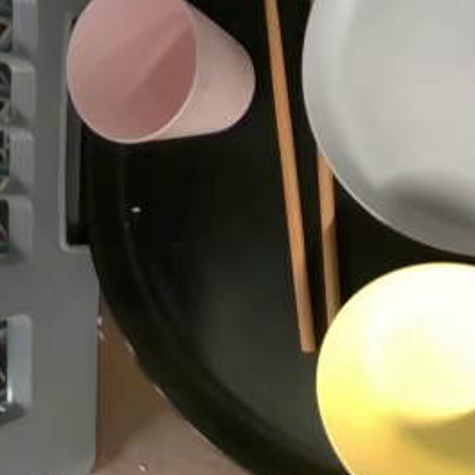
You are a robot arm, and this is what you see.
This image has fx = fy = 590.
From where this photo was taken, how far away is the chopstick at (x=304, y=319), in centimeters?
32.4 cm.

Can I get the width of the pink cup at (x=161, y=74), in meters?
0.090 m.

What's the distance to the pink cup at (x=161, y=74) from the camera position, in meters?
0.298 m.

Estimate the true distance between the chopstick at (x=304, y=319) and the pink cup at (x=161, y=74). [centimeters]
15.4 cm.

